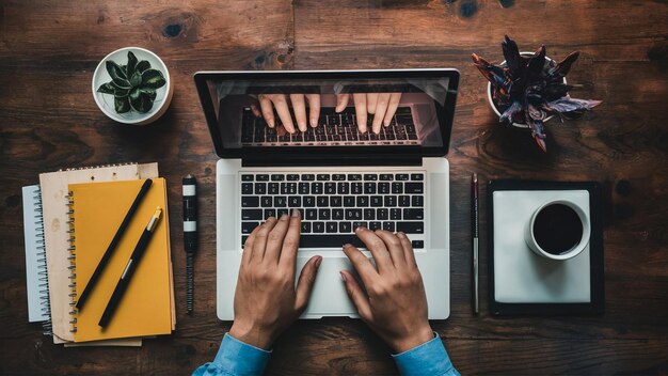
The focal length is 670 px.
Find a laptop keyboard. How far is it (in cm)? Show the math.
Location: (336, 204)
Edges: (242, 202), (424, 206)
Span in the image = √((424 - 242)² + (206 - 202)²) = 182 px
Physical span ≈ 27.2 cm
Distance = focal length × physical span / span in the image = 670 × 27.2 / 182 = 100.1 cm
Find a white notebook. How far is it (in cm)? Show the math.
Location: (35, 257)
Edges: (31, 186), (45, 328)
Span in the image = √((45 - 31)² + (328 - 186)²) = 143 px
Physical span ≈ 22.3 cm
Distance = focal length × physical span / span in the image = 670 × 22.3 / 143 = 104.5 cm
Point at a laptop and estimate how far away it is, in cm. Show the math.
Location: (333, 173)
Edges: (216, 152), (448, 192)
Span in the image = √((448 - 216)² + (192 - 152)²) = 235 px
Physical span ≈ 35.3 cm
Distance = focal length × physical span / span in the image = 670 × 35.3 / 235 = 100.6 cm
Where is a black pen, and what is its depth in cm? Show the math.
Location: (474, 239)
Edges: (474, 173), (475, 313)
Span in the image = √((475 - 474)² + (313 - 173)²) = 140 px
Physical span ≈ 21.3 cm
Distance = focal length × physical span / span in the image = 670 × 21.3 / 140 = 101.9 cm
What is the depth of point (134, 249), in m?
1.023
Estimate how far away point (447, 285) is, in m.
1.011
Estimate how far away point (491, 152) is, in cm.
104.4
